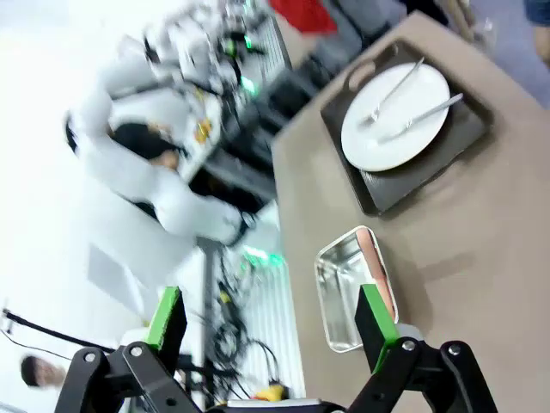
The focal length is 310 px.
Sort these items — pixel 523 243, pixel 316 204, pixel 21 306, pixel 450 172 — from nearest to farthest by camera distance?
1. pixel 523 243
2. pixel 450 172
3. pixel 316 204
4. pixel 21 306

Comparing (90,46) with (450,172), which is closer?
(450,172)

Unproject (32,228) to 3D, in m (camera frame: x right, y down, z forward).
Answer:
(-1.628, 0.113, 1.633)

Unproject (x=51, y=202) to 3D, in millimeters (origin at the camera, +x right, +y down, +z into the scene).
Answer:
(-1587, -63, 1804)

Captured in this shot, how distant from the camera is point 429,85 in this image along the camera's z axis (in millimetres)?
528

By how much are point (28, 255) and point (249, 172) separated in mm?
1555

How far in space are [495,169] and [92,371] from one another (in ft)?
1.693

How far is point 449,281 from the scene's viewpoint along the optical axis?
15.48 inches

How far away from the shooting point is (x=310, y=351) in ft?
1.764

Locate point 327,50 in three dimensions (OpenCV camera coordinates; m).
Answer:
(0.233, -0.723, 1.263)

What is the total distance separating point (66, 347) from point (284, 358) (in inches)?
55.73

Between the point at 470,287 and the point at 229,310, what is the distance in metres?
0.799

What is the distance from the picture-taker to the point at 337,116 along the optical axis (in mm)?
746

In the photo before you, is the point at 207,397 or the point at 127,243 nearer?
the point at 207,397

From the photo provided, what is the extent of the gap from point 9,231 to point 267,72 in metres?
1.971

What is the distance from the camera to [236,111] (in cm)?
180.5

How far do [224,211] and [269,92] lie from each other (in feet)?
3.442

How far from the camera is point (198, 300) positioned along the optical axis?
1193 millimetres

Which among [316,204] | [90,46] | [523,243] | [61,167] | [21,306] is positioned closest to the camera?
[523,243]

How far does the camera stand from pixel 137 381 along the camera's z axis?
8.5 centimetres

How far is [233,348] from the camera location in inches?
37.31

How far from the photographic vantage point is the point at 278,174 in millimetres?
877

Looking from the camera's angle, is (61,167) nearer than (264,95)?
No
